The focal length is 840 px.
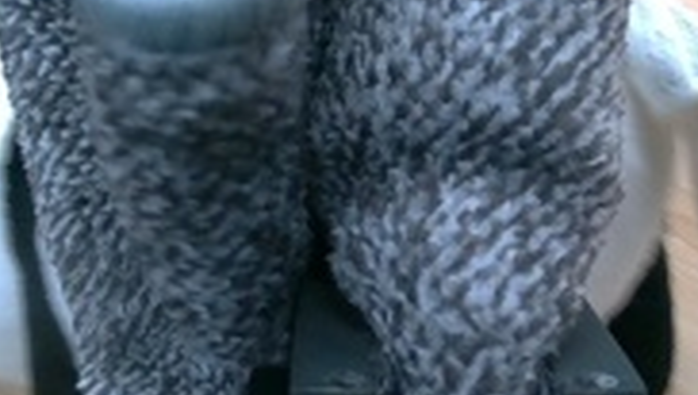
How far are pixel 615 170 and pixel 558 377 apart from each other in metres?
0.021

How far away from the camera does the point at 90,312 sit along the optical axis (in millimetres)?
94

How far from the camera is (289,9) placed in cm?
7.6

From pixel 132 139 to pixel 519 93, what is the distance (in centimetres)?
3.6

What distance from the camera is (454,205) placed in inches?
3.14

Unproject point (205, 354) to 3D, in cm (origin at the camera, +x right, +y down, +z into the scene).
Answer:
(-1.6, 1.8, 9.2)

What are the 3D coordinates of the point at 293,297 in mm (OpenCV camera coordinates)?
(-6, 11, 93)

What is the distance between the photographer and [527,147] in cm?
7.9

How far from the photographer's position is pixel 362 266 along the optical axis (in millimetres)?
85

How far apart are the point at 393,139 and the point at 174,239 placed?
25 millimetres

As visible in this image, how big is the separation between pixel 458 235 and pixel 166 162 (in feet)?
0.093

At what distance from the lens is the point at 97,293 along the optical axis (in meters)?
0.094

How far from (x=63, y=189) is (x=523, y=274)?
1.99 inches

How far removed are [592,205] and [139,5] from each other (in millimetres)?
45

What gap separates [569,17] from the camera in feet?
0.255

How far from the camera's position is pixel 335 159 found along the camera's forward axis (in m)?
0.087

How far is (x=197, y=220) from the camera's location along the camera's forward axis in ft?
0.279

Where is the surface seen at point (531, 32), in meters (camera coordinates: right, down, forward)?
(0.017, -0.015, 0.078)
